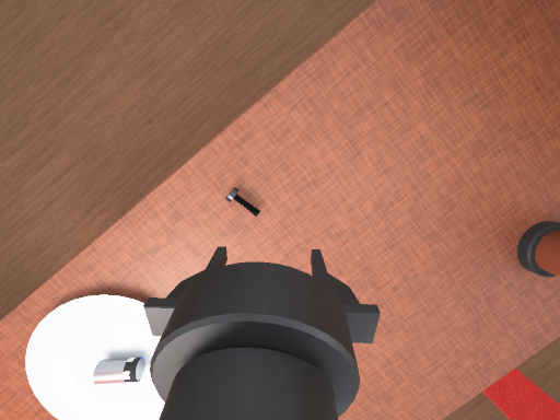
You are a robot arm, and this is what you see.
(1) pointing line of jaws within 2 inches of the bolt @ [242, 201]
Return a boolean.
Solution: False
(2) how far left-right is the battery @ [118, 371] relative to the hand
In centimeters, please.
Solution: 23.7 centimeters left.
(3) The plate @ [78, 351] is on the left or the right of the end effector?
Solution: Left.
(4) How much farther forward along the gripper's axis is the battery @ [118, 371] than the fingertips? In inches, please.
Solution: ~3.7 inches.
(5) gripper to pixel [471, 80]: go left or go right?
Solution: Right.
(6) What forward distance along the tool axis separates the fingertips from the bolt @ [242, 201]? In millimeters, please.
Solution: ~206 millimeters.
